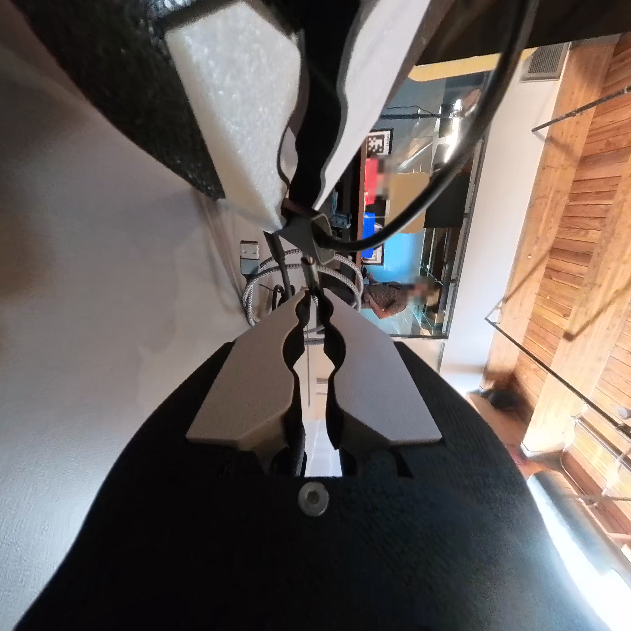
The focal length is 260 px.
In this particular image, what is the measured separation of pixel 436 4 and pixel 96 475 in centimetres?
17.4

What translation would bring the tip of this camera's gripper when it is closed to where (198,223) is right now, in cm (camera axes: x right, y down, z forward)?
(-6.8, -4.1, 0.1)

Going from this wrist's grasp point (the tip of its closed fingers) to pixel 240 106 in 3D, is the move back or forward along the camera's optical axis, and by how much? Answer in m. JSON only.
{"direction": "back", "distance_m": 0.101}

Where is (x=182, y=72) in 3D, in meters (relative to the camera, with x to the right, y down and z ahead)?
(-0.021, -0.038, 0.041)

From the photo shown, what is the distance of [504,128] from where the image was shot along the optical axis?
3153mm

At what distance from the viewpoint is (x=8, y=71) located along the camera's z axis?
0.067m

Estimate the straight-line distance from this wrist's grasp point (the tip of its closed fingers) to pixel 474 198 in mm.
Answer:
4194

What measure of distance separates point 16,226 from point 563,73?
15.434 feet

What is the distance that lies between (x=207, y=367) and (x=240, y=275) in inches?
5.69

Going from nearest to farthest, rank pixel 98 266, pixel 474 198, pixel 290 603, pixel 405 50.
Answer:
pixel 290 603
pixel 405 50
pixel 98 266
pixel 474 198

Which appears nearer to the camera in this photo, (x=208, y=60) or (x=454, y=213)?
(x=208, y=60)

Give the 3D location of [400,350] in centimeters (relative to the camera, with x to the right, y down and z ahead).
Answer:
(3.0, 1.2, 9.2)

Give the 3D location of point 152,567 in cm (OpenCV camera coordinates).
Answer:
(-2.6, 4.0, 4.2)

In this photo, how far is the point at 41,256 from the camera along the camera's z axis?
0.076 m

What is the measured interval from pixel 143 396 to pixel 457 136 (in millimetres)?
1855

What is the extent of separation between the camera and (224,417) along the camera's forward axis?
0.070 meters

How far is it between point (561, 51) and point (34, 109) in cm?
469.9

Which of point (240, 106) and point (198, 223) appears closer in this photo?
point (240, 106)

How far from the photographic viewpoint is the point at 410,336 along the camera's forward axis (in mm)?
4311

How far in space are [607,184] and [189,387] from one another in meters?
4.310

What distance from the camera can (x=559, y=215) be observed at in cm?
332.4

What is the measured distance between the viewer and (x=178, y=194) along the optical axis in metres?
0.135

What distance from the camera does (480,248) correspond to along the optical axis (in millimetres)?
3681

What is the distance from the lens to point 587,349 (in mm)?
2693

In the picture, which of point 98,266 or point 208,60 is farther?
point 98,266

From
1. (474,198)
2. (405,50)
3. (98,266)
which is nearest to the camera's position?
(405,50)

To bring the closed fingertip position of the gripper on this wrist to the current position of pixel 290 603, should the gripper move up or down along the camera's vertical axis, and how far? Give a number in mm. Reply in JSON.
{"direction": "down", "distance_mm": 55}
